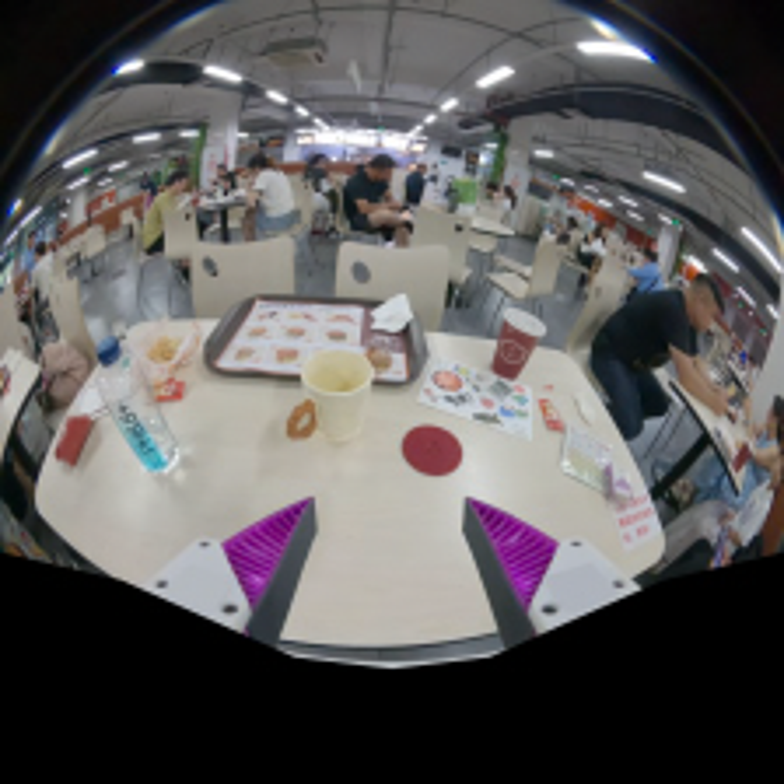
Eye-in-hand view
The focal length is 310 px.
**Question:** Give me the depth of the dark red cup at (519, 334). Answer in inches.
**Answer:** 20.3 in

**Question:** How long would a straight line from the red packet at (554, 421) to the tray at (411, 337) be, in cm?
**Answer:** 32.6 cm

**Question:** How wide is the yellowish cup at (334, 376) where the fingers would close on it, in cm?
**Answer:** 7.1 cm

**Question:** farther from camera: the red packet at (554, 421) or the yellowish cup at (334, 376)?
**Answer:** The red packet

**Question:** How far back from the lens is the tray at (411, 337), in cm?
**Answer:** 60.4 cm

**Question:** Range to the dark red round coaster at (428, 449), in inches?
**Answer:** 17.2 in

